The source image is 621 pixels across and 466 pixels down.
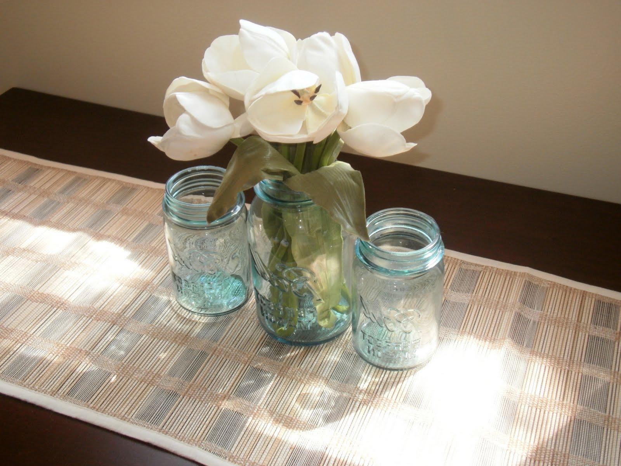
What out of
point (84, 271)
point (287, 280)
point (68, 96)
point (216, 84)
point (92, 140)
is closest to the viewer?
point (216, 84)

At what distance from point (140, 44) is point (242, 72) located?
27.7 inches

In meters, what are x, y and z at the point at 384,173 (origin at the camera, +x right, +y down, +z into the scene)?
(0.12, -0.09, 1.06)

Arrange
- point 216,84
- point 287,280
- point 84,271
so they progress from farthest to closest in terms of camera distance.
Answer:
1. point 84,271
2. point 287,280
3. point 216,84

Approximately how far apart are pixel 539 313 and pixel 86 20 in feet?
3.11

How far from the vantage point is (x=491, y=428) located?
68 cm

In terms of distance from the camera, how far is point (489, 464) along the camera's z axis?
2.13 ft

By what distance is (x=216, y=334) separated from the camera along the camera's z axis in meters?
0.80

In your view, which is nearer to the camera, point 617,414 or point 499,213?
point 617,414

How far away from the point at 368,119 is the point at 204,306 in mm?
347

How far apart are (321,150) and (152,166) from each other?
52 cm

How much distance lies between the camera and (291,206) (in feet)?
2.16

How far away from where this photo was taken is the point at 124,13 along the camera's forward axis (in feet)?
3.92

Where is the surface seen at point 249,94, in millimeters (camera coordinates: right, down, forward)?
(-52, -117, 573)

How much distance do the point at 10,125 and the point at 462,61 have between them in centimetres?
79

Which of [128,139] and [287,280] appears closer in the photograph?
[287,280]

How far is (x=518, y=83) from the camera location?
3.20 ft

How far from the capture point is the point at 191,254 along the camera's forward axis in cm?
79

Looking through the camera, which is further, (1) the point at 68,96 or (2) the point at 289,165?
(1) the point at 68,96

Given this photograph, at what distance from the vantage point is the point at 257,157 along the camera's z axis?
61cm

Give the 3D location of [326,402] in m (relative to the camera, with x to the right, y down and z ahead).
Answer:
(0.02, 0.18, 0.72)

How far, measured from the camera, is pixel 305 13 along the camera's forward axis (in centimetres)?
105

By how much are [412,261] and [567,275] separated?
1.03ft
